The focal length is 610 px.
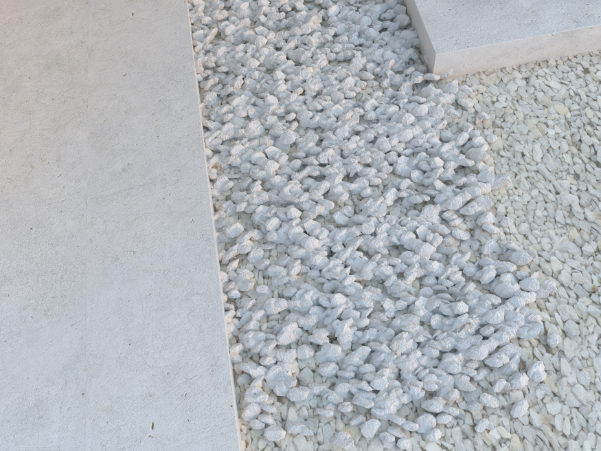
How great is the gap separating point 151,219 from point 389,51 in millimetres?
1050

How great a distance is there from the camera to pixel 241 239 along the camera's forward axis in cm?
186

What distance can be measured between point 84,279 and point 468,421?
3.85ft

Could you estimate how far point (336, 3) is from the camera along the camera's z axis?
2.52 m

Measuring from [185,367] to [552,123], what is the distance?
1.44 m

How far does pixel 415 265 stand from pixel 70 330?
3.34ft

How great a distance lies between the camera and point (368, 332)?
167cm

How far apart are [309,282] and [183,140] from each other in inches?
27.0

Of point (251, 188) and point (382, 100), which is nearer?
point (251, 188)

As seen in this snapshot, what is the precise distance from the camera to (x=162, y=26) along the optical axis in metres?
2.44

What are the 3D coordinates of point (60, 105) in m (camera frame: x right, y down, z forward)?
(-0.87, -0.43, 2.24)

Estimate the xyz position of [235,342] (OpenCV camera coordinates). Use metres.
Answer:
(-0.19, 0.33, 1.71)

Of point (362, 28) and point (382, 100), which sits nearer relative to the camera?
point (382, 100)

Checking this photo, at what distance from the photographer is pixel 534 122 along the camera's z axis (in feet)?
6.87

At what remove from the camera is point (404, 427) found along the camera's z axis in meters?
1.52

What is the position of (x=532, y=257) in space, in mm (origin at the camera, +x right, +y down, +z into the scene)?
(682, 95, 1800)

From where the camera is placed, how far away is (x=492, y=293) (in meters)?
1.75

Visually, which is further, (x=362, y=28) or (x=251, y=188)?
(x=362, y=28)

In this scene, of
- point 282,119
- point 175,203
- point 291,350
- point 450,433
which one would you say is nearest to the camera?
point 450,433

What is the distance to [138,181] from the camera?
6.59ft

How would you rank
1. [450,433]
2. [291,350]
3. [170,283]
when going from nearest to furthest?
[450,433] < [291,350] < [170,283]

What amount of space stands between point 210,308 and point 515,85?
1.32 meters

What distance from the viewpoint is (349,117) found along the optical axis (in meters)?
2.13
